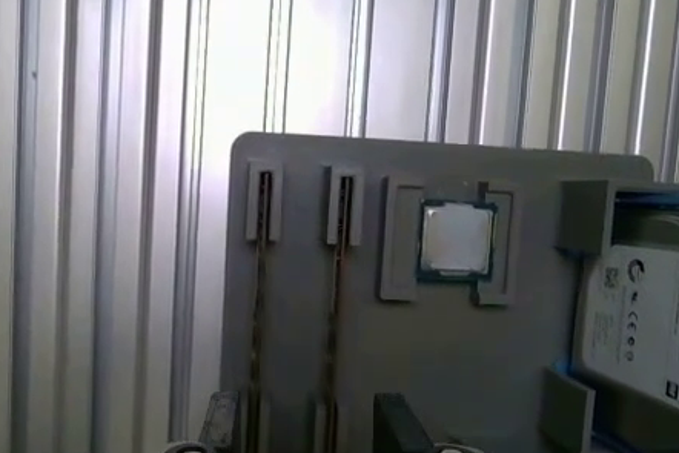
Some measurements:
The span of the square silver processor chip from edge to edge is three centimetres.
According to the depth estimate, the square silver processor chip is twenty-eight centimetres from the camera.
